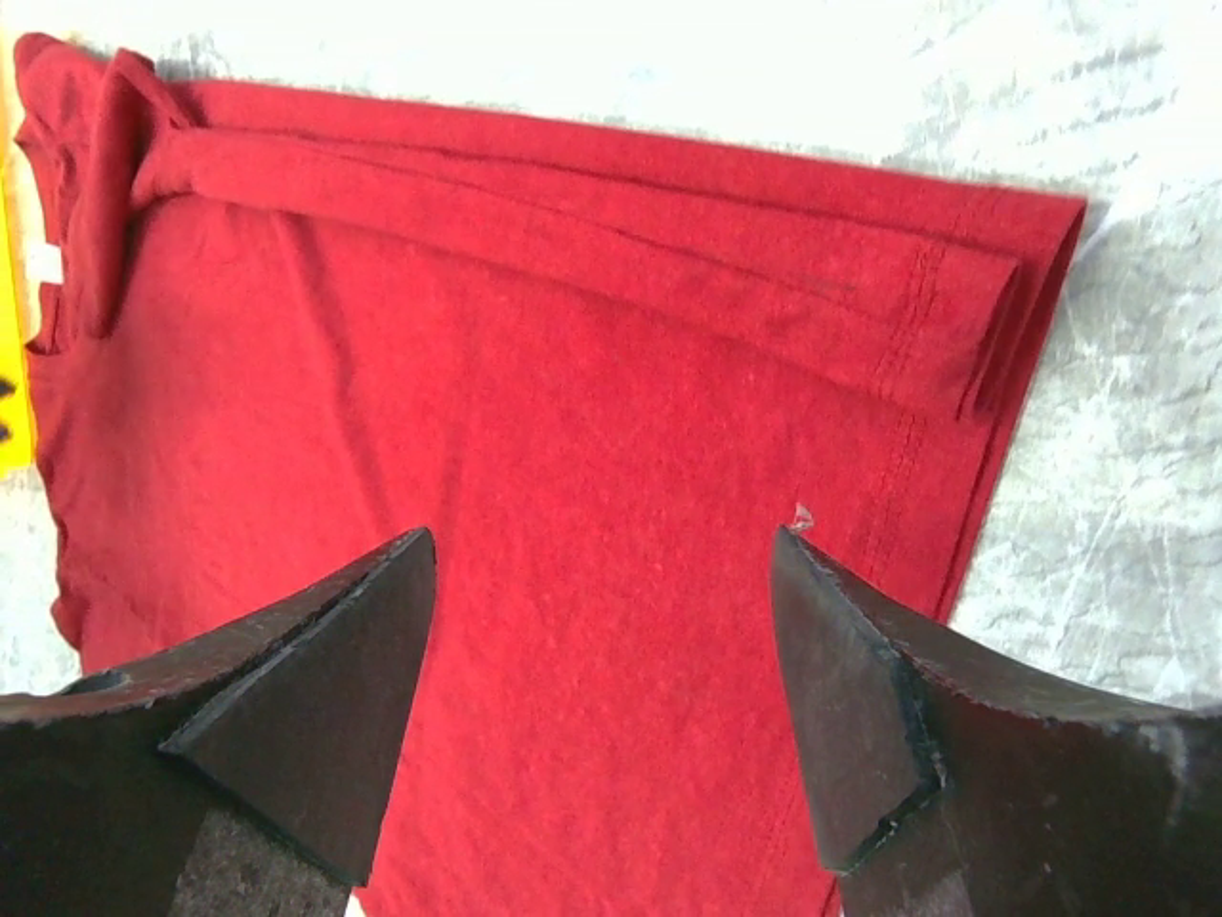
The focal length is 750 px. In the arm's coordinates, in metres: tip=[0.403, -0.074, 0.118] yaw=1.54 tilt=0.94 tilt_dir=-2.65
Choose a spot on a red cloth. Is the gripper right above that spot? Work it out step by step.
Red cloth: pixel (575, 348)
Spot straight below the gripper: (799, 487)
Offset right in the picture ~ -0.087 m
Offset up in the picture ~ 0.044 m
Picture right, in the arm's axes = (cos(yaw), sin(yaw)) = (cos(1.54), sin(1.54)) = (0.031, 1.000)
Picture up, in the arm's axes = (-sin(yaw), cos(yaw)) = (-1.000, 0.031)
Move = offset right * picture right + offset up * picture up = -0.087 * (0.031, 1.000) + 0.044 * (-1.000, 0.031) = (-0.047, -0.086) m
Goal = tip + move = (0.403, -0.074) + (-0.047, -0.086) = (0.356, -0.160) m
Distance to move = sqrt((-0.047)**2 + (-0.086)**2) = 0.098 m
Lined up (within 0.02 m)? 0.098 >= 0.02, so no
